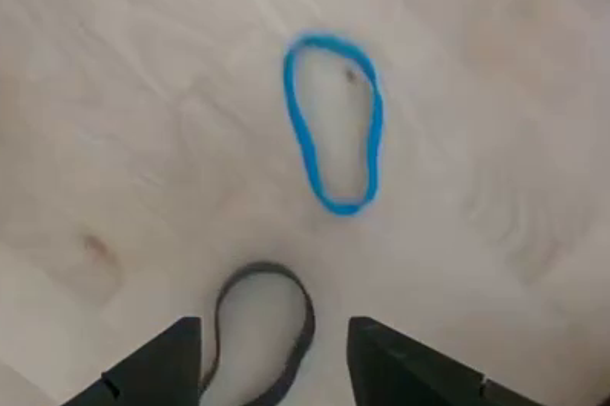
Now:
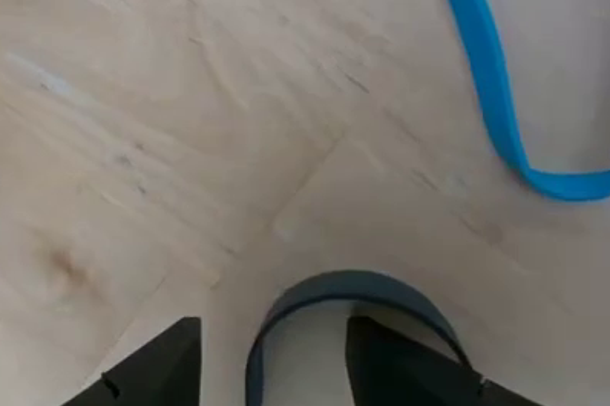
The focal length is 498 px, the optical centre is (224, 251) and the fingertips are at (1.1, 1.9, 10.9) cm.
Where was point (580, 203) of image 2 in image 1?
[346, 215]
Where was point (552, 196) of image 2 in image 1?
[336, 212]
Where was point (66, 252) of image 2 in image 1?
[96, 236]
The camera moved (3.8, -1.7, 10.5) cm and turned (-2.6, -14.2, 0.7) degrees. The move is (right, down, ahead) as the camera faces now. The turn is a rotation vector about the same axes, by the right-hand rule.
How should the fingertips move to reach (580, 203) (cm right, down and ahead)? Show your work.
In image 1: (346, 215)
Lens distortion: small
Corrected for the turn = (346, 215) rotated by (2.6, 14.2, -0.7) degrees = (489, 185)
Disparity in x = 489 − 580 = -91 px
Pixels from centre = 489 − 224 = 265 px
Depth = (focal length × move right − pixels from centre × move ahead) ÷ disparity = (498 × 3.8 − 265 × 10.5) ÷ (-91) = (1892.4 − 2782.5) ÷ (-91) = -890.1 ÷ (-91) = 9.8 cm
Right of the camera = (x − centre x) × depth ÷ focal length = (580 − 224) × 9.8 ÷ 498 = 7.0 cm
Down from the camera = (y − centre y) × depth ÷ focal length = (203 − 251) × 9.8 ÷ 498 = -0.9 cm
Offset = (right, down, depth) − fingertips = (7.0, -0.9, 9.8) − (1.1, 1.9, 10.9) = (5.9, -2.8, -1.1) cm
If I closed now, would that point be between the fingertips? no
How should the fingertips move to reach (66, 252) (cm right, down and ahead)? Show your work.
In image 1: (96, 236)
Lens distortion: small
Corrected for the turn = (96, 236) rotated by (2.6, 14.2, -0.7) degrees = (222, 215)
Disparity in x = 222 − 66 = 156 px
Pixels from centre = 222 − 224 = -2 px
Depth = (focal length × move right − pixels from centre × move ahead) ÷ disparity = (498 × 3.8 − (-2) × 10.5) ÷ 156 = (1892.4 − (-21)) ÷ 156 = 1913.4 ÷ 156 = 12.3 cm
Right of the camera = (x − centre x) × depth ÷ focal length = (66 − 224) × 12.3 ÷ 498 = -3.9 cm
Down from the camera = (y − centre y) × depth ÷ focal length = (252 − 251) × 12.3 ÷ 498 = 0.0 cm
Offset = (right, down, depth) − fingertips = (-3.9, 0.0, 12.3) − (1.1, 1.9, 10.9) = (-5.0, -1.9, 1.4) cm
If I closed now, would that point be between the fingertips? no
